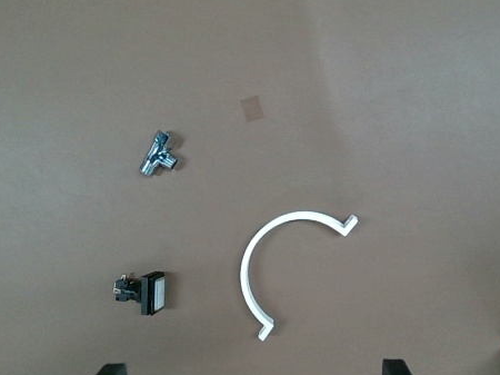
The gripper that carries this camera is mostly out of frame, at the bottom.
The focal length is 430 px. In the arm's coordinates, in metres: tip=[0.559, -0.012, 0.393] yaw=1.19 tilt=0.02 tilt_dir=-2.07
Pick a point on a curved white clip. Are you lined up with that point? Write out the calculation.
Curved white clip: at (343, 229)
Spot straight below the gripper: (282, 229)
Error right in the picture ≈ 0.076 m
Error up in the picture ≈ 0.000 m
Picture right, in the arm's axes = (cos(yaw), sin(yaw)) = (cos(1.19), sin(1.19)) = (0.372, 0.928)
Picture up, in the arm's axes = (-sin(yaw), cos(yaw)) = (-0.928, 0.372)
Move = error right · picture right + error up · picture up = 0.076 · (0.372, 0.928) + 0.000 · (-0.928, 0.372) = (0.028, 0.071) m
Goal = tip + move = (0.559, -0.012) + (0.028, 0.071) = (0.587, 0.059) m
Length of the move = √(0.028² + 0.071²) = 0.076 m
Lined up (within 0.02 m)? 0.076 ≥ 0.02, so no
